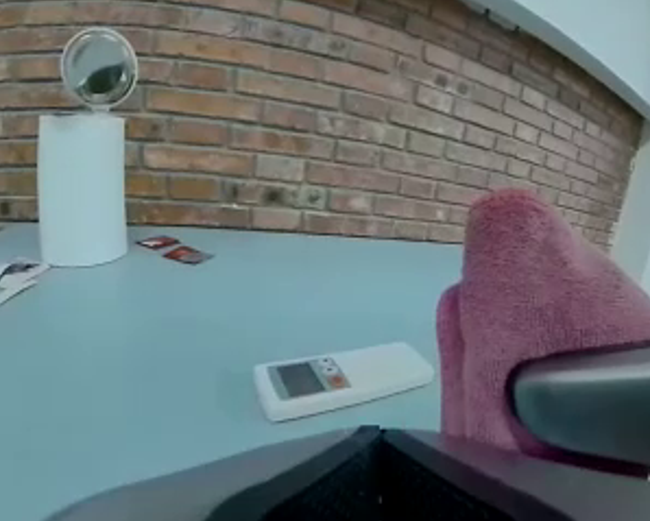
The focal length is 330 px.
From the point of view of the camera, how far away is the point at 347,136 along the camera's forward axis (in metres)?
0.736

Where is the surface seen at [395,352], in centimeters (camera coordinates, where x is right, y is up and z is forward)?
(6.9, -9.2, 31.6)

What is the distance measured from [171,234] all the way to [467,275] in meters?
0.649

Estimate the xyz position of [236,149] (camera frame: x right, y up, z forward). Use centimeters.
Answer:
(-19.1, 23.5, 68.6)

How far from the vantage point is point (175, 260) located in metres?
0.518

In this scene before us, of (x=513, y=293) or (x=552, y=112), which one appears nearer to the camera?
(x=513, y=293)

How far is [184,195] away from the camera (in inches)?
27.05

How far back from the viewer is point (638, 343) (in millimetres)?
63

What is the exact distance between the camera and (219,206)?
0.714 meters

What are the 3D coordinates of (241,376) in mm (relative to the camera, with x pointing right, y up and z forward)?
(-75, -100, 280)

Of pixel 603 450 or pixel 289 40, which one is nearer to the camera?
pixel 603 450

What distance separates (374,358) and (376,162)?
0.582 m

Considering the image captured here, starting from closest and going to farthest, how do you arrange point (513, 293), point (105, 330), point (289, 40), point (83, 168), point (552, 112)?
point (513, 293) → point (105, 330) → point (83, 168) → point (289, 40) → point (552, 112)

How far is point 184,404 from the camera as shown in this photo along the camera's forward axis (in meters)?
0.239

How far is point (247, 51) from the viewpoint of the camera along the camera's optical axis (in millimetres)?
626

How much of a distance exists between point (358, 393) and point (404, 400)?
4.5 centimetres

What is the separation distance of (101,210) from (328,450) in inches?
20.10

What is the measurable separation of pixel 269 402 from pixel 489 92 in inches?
36.76

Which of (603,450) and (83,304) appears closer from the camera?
(603,450)

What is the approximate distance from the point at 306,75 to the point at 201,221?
38.9 centimetres

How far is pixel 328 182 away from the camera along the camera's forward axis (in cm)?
76.0

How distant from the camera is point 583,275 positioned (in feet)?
0.273

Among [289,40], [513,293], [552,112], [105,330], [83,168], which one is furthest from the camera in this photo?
[552,112]
